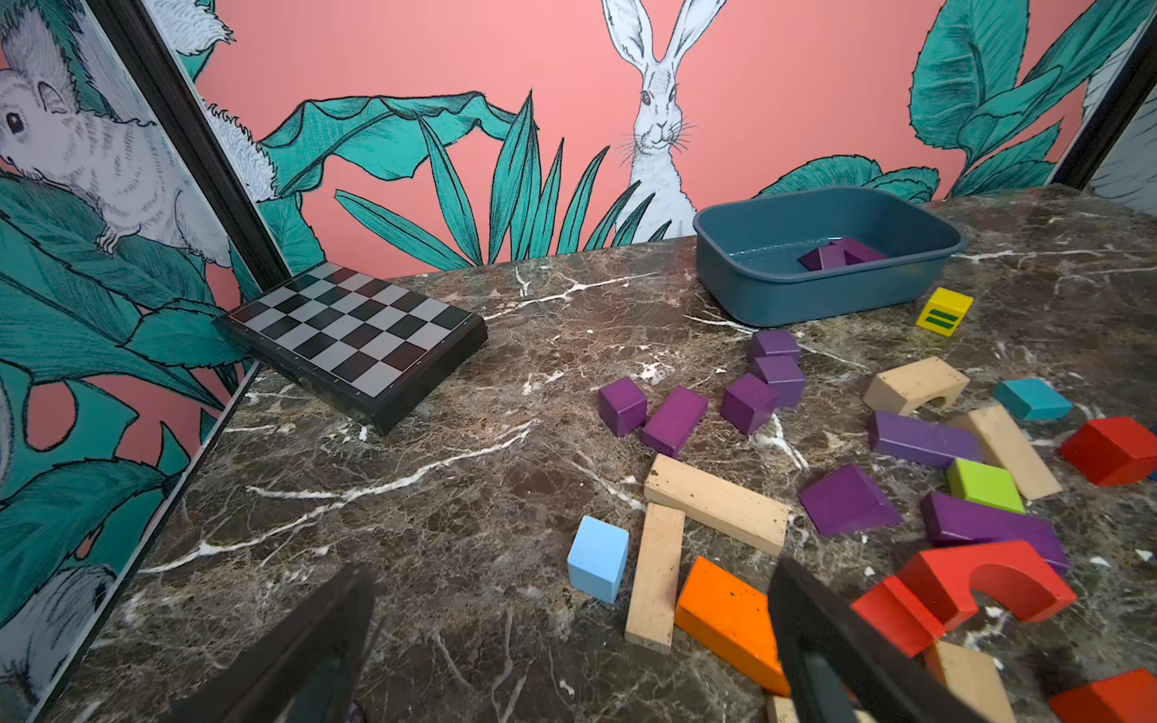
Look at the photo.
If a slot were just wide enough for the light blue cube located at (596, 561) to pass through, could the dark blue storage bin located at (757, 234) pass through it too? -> no
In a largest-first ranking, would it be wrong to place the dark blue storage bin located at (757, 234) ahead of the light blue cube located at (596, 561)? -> no
